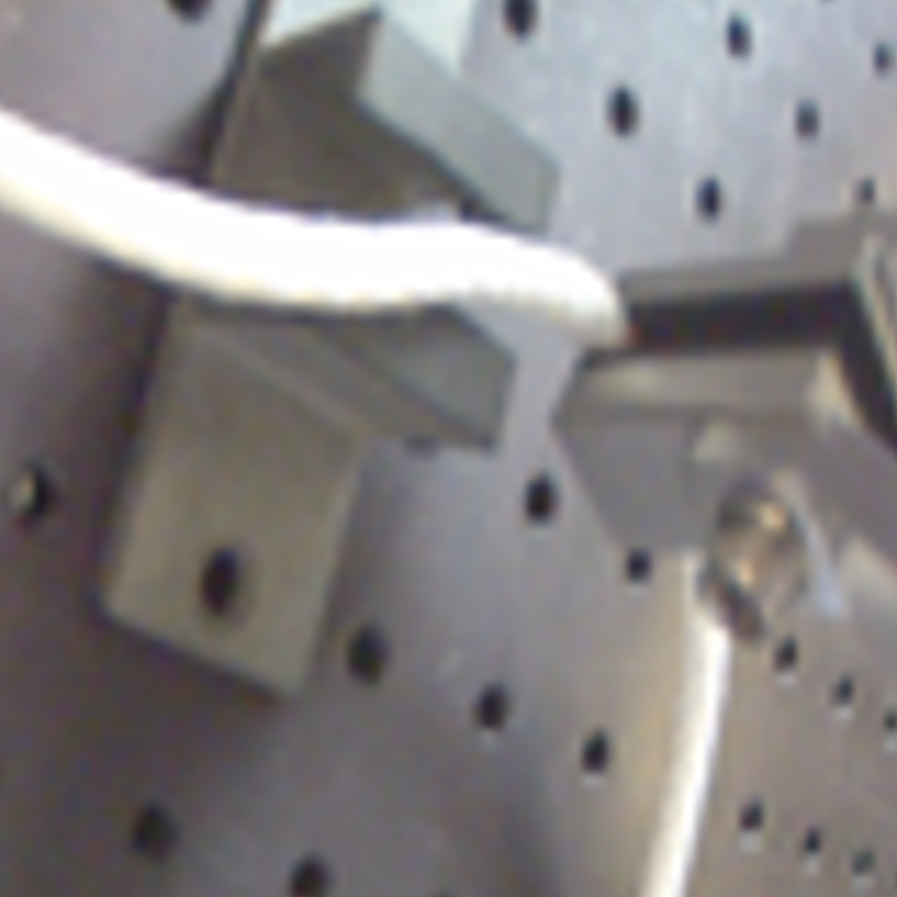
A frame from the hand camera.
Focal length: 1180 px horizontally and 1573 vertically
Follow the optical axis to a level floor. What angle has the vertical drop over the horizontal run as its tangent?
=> 49 deg.
